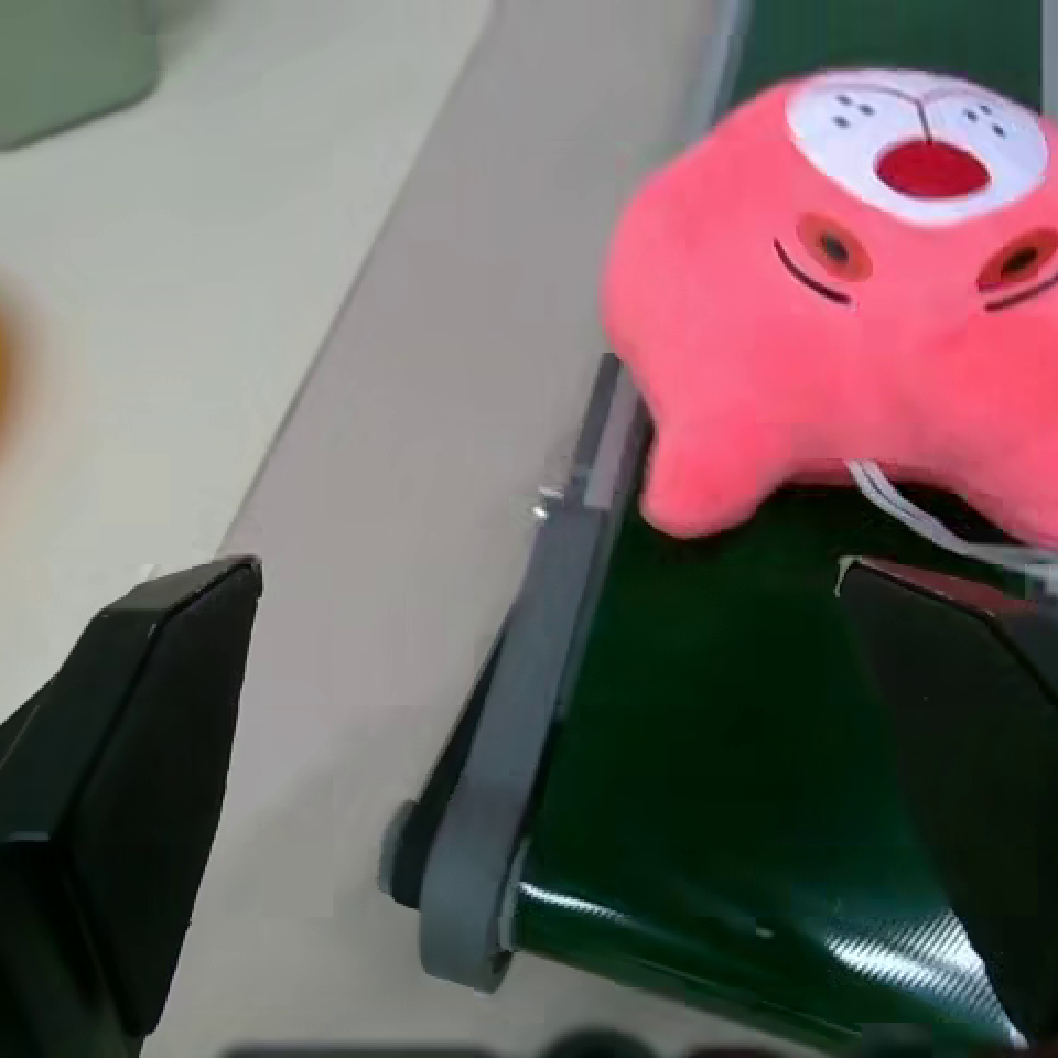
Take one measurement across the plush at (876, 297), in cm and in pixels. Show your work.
Real span ≈ 7.6 cm
Opposite edges: (871, 459), (885, 72)
Span in the image = √((885 - 871)² + (459 - 72)²) = 387 px
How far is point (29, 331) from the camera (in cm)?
35.4
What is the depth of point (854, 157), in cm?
15.6
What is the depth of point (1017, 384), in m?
0.148
